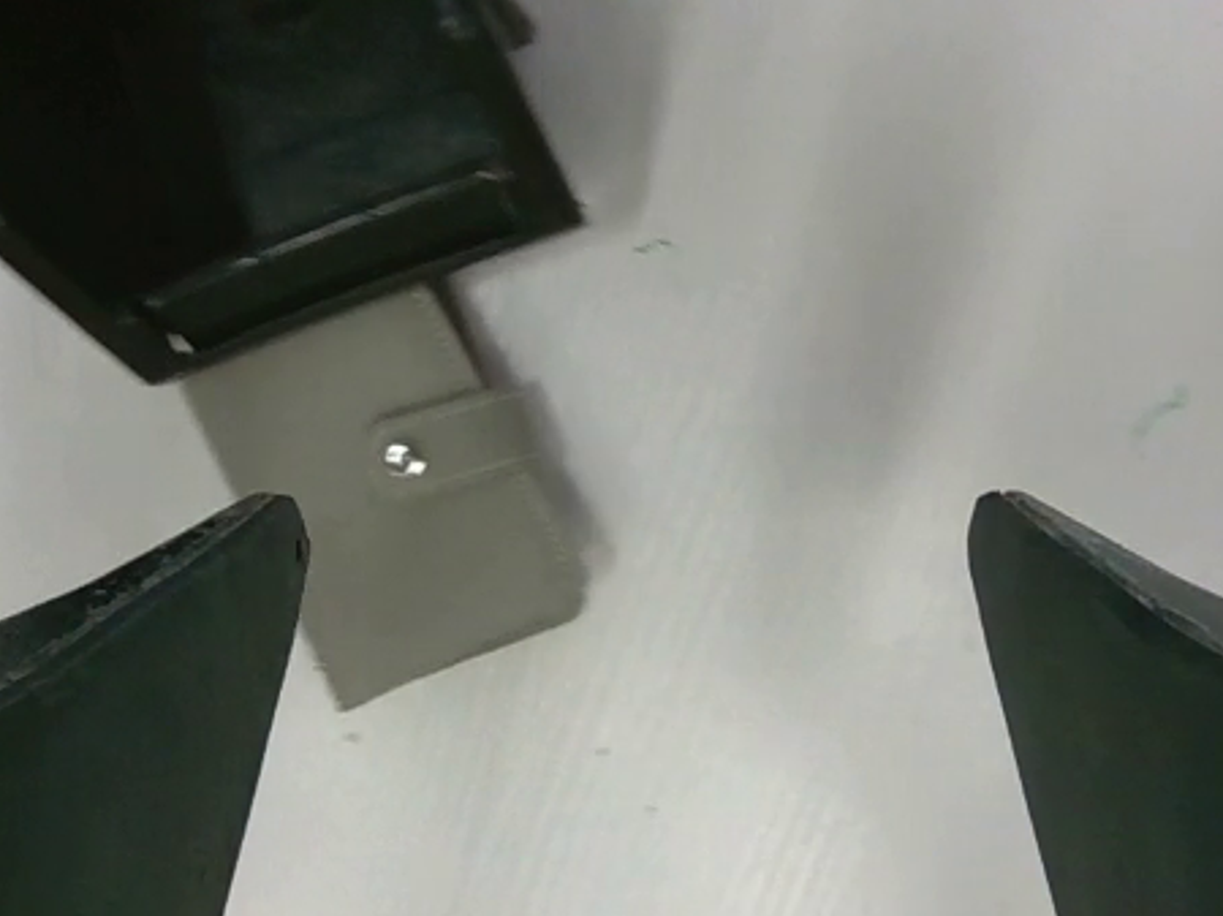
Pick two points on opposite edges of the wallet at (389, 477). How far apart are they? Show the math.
True size ≈ 9.5 cm
Opposite edges: (324, 325), (466, 657)
Size in pixels = √((466 - 324)² + (657 - 325)²) = 361 px
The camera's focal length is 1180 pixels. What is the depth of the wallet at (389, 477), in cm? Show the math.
Depth = focal length × true size / size in pixels = 1180 × 9.5 / 361 = 31.1 cm
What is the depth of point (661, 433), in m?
0.312
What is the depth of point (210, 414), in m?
0.317
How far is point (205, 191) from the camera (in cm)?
31.5
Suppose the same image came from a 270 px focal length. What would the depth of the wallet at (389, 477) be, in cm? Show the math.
Depth = focal length × true size / size in pixels = 270 × 9.5 / 361 = 7.1 cm
